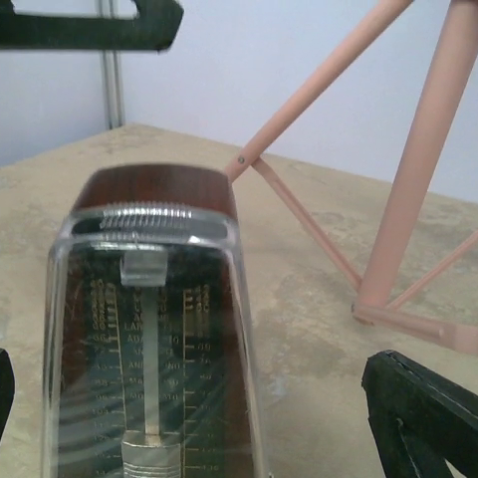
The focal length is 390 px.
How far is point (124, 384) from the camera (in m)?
0.091
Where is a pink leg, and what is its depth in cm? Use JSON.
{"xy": [468, 17], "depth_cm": 17.9}
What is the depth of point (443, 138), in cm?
20.9
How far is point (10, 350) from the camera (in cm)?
30.2
